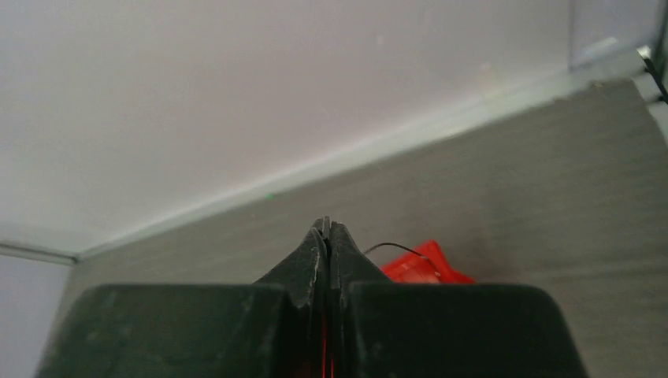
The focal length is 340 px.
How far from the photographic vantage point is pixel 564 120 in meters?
0.29

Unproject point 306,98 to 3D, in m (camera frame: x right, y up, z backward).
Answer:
(-0.030, 0.092, -0.344)

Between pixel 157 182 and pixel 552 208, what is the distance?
50.6 centimetres

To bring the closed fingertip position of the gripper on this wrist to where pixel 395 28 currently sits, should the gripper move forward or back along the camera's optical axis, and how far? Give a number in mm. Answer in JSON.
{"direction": "forward", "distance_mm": 120}

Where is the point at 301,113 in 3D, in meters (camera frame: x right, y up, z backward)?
(-0.037, 0.082, -0.365)

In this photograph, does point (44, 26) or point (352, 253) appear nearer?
point (352, 253)

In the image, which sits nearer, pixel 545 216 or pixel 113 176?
pixel 545 216

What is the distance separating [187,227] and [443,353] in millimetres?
615

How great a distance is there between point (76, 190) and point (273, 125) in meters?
0.39

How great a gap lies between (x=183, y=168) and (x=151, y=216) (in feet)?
0.72

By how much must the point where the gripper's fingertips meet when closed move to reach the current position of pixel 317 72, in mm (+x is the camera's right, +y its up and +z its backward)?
(-14, 125, -163)

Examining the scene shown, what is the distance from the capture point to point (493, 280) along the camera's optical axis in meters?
0.28

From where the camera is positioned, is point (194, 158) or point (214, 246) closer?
point (194, 158)

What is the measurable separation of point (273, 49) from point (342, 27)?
0.06 meters

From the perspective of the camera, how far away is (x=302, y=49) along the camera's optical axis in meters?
0.29

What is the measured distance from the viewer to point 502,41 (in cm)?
27.9

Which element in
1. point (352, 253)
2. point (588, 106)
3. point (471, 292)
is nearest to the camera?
point (471, 292)

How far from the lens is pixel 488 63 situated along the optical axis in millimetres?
301

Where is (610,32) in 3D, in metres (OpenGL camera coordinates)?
(0.220, 0.127, -0.271)

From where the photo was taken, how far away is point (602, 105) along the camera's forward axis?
0.28 meters

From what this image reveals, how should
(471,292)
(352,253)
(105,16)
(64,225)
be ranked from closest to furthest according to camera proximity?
(471,292)
(352,253)
(105,16)
(64,225)

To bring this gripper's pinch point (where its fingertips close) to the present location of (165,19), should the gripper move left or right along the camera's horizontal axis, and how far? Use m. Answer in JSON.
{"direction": "left", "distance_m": 0.130}

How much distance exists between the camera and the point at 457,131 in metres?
0.35

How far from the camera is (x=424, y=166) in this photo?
0.35 metres

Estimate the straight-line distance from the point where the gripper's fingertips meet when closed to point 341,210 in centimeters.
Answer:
25.0

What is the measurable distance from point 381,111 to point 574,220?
0.653ft

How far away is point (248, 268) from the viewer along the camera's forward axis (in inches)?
17.98
